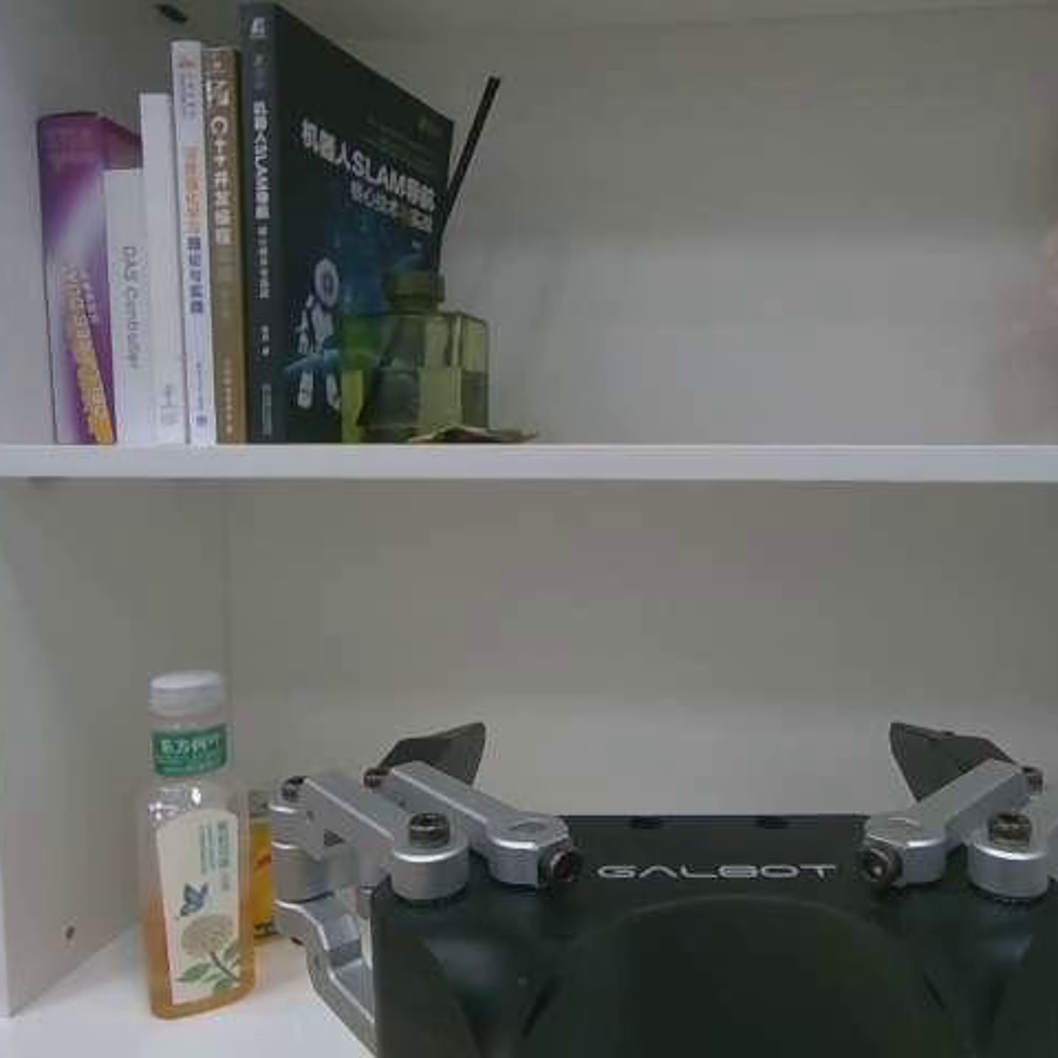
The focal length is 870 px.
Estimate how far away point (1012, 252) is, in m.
0.64
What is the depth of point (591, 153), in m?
0.67
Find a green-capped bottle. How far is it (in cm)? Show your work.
Location: (197, 873)
Edges: (186, 671), (201, 1010)
Size in the image = √((201 − 186)² + (1010 − 671)²) = 339 px
Actual size ≈ 20.9 cm
Distance = focal length × actual size / size in the image = 870 × 20.9 / 339 = 53.6 cm
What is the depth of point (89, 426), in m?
0.55
